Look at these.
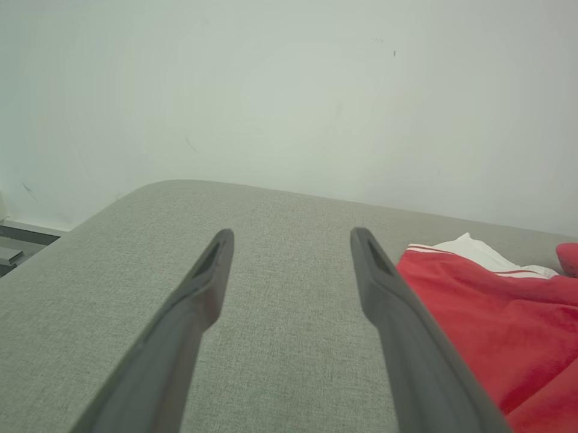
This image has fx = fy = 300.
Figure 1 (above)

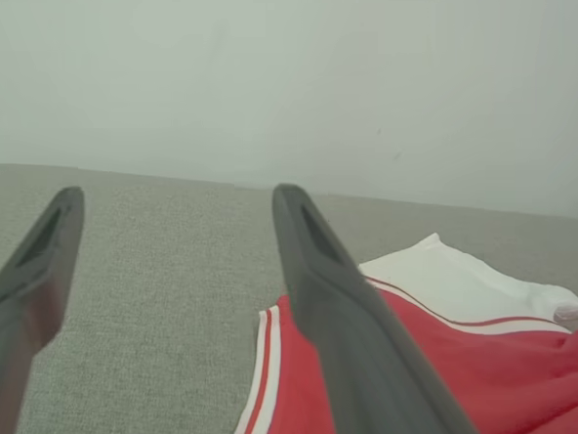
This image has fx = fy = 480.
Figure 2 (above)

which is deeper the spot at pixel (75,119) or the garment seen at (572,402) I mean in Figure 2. spot at pixel (75,119)
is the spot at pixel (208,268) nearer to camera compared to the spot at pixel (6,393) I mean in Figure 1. Yes
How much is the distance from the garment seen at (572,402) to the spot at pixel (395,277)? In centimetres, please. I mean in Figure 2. 13.8
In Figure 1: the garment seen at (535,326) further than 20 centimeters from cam Yes
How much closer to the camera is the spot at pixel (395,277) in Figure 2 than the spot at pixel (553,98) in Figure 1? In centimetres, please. 15.8
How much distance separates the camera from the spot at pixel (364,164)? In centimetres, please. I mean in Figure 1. 64.1
